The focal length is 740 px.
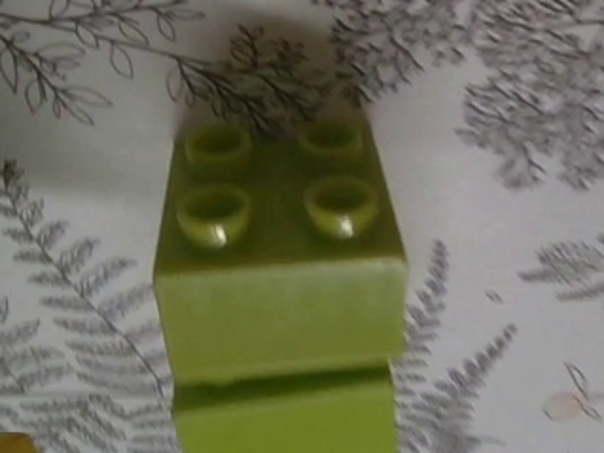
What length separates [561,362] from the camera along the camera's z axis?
153 mm

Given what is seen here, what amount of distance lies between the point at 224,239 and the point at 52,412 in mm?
76

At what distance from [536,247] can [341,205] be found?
0.055 m

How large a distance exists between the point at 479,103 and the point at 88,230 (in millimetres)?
67

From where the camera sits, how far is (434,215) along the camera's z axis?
0.128 metres

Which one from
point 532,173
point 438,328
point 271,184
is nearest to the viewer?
point 271,184

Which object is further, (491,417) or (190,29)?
(491,417)

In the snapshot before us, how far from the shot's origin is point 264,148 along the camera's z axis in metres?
0.112

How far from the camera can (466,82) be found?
0.113m

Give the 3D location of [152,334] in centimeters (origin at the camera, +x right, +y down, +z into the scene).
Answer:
(-2.7, 2.0, 14.0)

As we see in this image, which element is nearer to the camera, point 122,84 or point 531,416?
point 122,84

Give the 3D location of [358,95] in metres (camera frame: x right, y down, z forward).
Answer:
(0.009, -0.020, 0.113)

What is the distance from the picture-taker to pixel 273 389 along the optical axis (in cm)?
10.7

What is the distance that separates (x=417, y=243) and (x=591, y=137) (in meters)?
0.035

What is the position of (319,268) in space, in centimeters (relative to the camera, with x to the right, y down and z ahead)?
(0.2, 0.5, 9.2)

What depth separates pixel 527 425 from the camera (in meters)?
0.165

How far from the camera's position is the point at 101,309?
0.136 meters

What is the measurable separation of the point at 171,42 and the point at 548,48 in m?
0.057

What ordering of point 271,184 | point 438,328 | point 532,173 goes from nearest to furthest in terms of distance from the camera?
point 271,184 < point 532,173 < point 438,328

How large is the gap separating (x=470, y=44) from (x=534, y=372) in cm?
7.8

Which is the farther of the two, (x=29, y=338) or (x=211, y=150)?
(x=29, y=338)

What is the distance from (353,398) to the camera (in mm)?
107

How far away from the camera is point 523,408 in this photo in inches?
6.34
